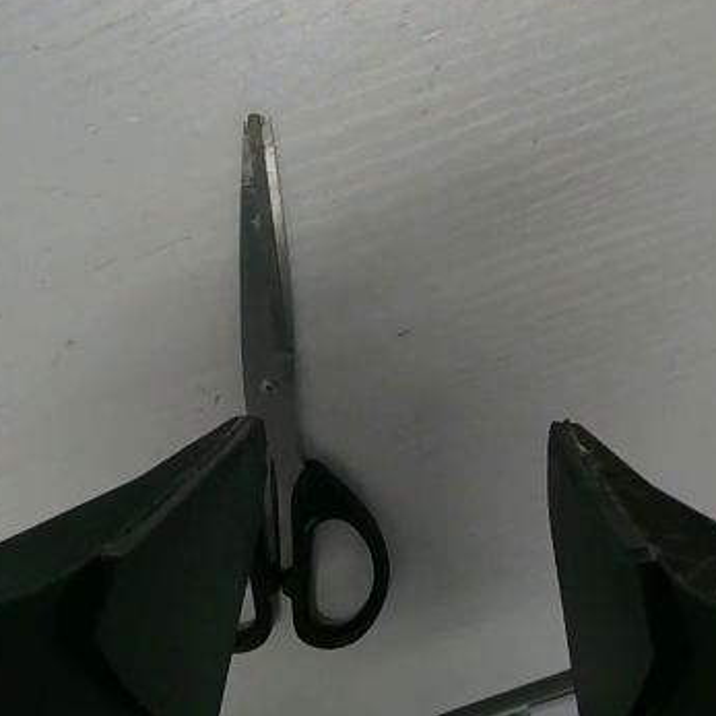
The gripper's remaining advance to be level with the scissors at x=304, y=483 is 3 centimetres.
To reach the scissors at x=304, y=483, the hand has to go left.
